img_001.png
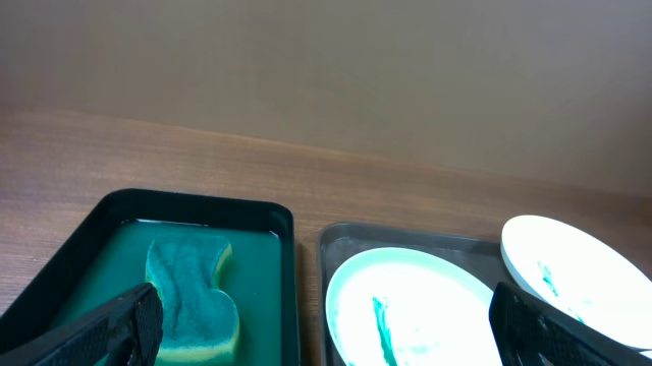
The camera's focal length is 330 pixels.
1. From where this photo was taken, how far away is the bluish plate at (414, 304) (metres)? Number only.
0.323
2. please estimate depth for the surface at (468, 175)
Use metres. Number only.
0.654
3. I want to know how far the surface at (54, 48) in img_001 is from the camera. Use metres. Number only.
0.503
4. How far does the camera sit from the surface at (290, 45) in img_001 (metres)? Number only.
0.527
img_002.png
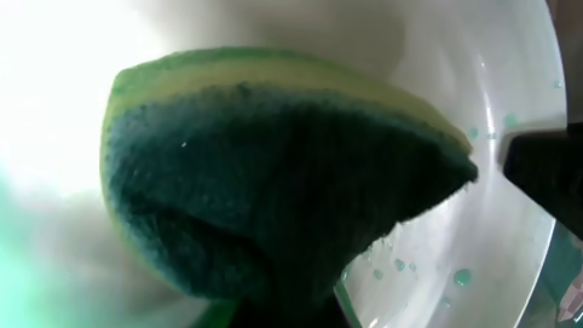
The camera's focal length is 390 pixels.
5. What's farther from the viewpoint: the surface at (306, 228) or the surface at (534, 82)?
surface at (534, 82)
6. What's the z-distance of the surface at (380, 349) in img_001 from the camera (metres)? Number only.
0.274
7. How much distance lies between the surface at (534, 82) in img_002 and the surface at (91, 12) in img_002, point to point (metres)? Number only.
0.134
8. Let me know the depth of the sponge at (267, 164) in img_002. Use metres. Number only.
0.074
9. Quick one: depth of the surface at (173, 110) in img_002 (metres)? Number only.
0.074
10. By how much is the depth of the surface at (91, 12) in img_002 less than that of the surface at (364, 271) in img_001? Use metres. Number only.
0.270
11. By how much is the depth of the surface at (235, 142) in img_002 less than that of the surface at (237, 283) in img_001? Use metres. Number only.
0.231
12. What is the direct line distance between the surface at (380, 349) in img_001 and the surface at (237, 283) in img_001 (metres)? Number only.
0.138
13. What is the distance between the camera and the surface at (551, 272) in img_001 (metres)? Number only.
0.401
